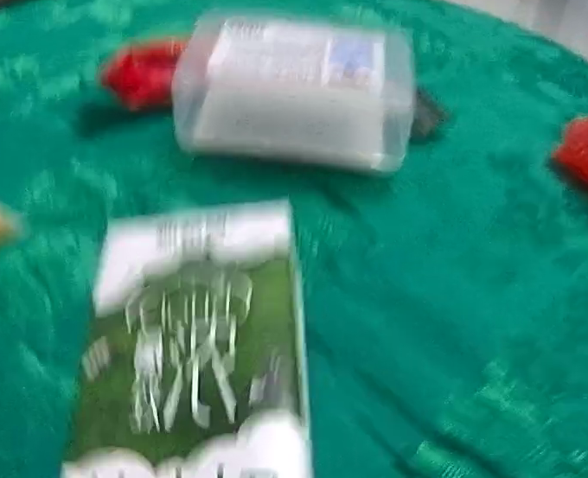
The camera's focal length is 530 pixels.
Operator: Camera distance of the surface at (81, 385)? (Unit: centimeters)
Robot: about 10.0 centimetres
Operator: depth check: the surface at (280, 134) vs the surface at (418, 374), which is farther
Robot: the surface at (280, 134)
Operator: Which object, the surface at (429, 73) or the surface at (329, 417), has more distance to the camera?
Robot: the surface at (429, 73)
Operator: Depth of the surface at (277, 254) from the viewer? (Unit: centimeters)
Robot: about 11.8 centimetres
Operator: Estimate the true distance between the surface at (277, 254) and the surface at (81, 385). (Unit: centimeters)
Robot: about 5.0 centimetres
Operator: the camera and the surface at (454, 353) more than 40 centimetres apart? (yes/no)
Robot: no
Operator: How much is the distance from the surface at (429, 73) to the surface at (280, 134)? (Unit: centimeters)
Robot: about 14.5 centimetres
